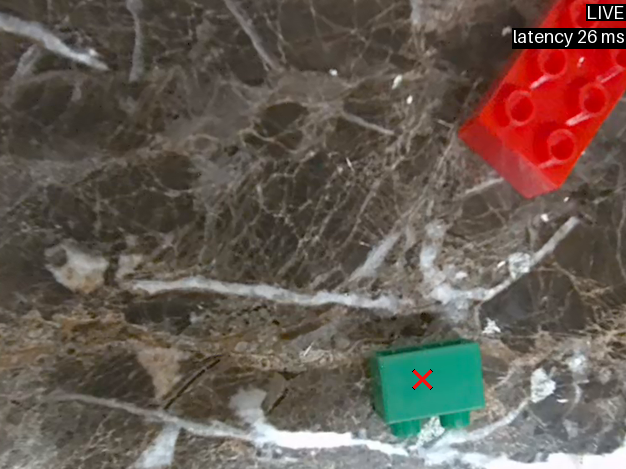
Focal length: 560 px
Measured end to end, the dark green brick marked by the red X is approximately 3 cm.
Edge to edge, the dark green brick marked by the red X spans 2 cm.
